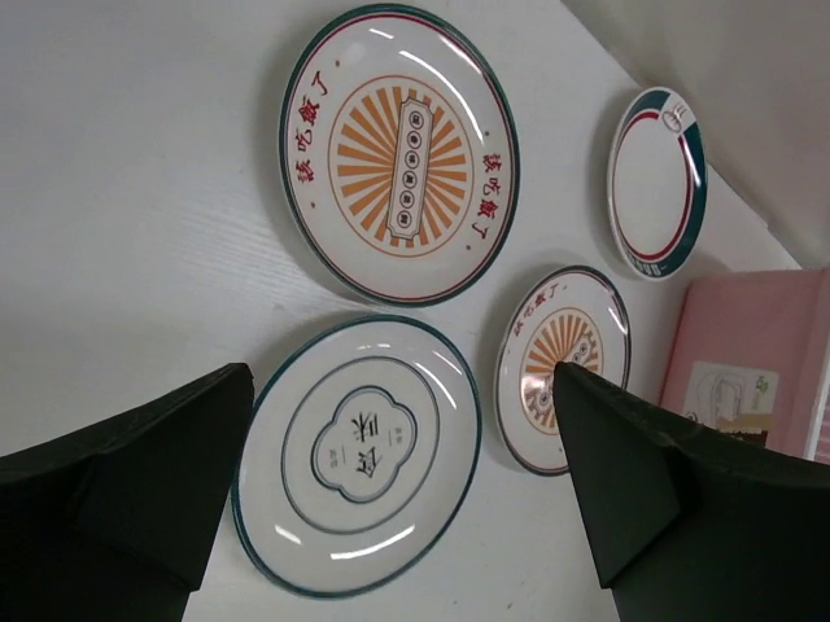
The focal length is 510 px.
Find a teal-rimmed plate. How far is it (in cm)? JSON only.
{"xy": [658, 162], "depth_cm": 49.2}
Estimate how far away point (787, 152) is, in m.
0.533
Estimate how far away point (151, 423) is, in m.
0.097
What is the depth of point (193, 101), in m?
0.249
